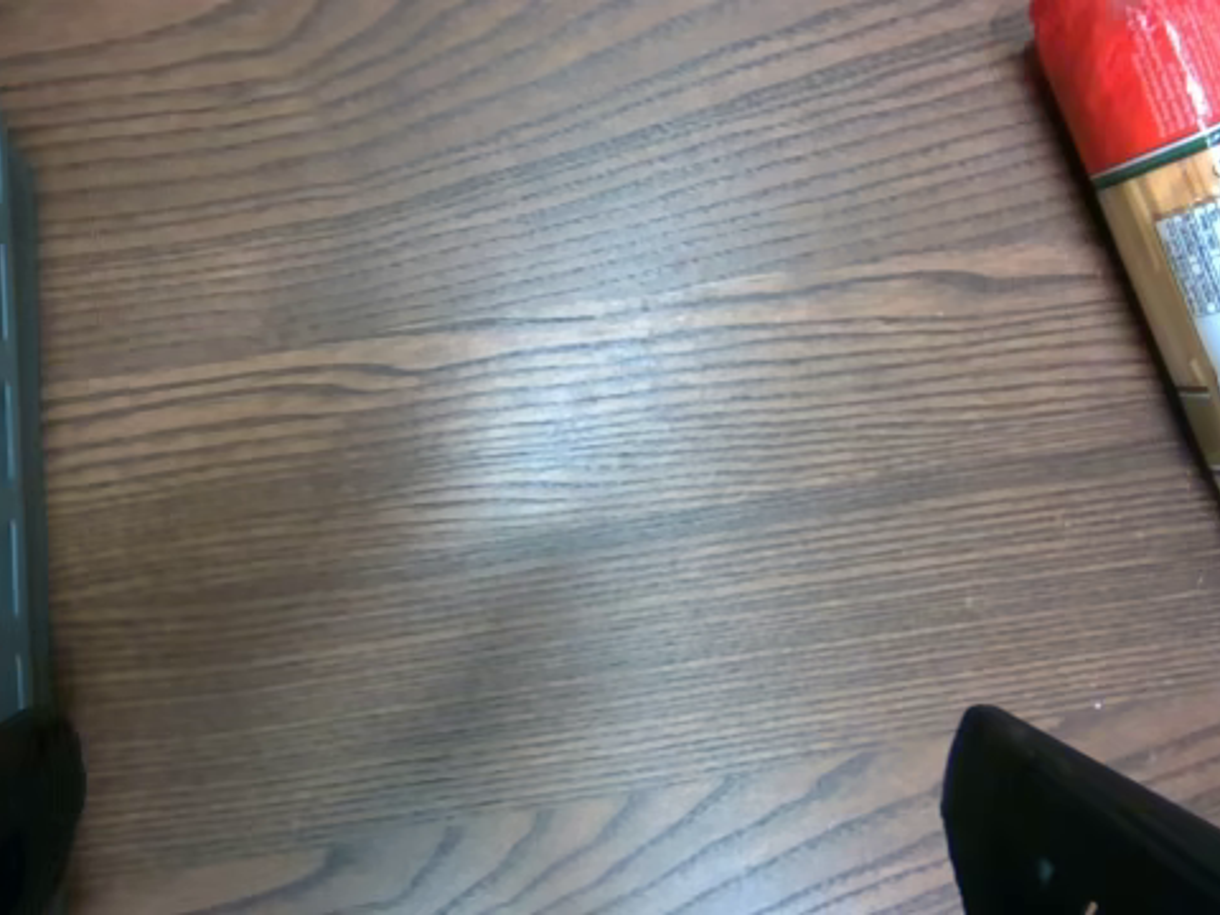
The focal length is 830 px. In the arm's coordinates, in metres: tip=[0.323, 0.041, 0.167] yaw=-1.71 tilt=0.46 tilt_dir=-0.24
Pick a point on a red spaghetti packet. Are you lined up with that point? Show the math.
Red spaghetti packet: pixel (1165, 67)
Spot straight below the gripper: (470, 566)
Offset right in the picture: about 0.205 m
Offset up in the picture: about 0.154 m
Picture right, in the arm's axes = (cos(yaw), sin(yaw)) = (cos(-1.71), sin(-1.71)) = (-0.139, -0.990)
Picture up, in the arm's axes = (-sin(yaw), cos(yaw)) = (0.990, -0.139)
Move = offset right * picture right + offset up * picture up = 0.205 * (-0.139, -0.990) + 0.154 * (0.990, -0.139) = (0.124, -0.224) m
New position = tip + move = (0.323, 0.041) + (0.124, -0.224) = (0.447, -0.183) m
Distance to move = sqrt(0.124^2 + (-0.224)^2) = 0.256 m
Lined up (within 0.02 m)? 0.256 >= 0.02, so no
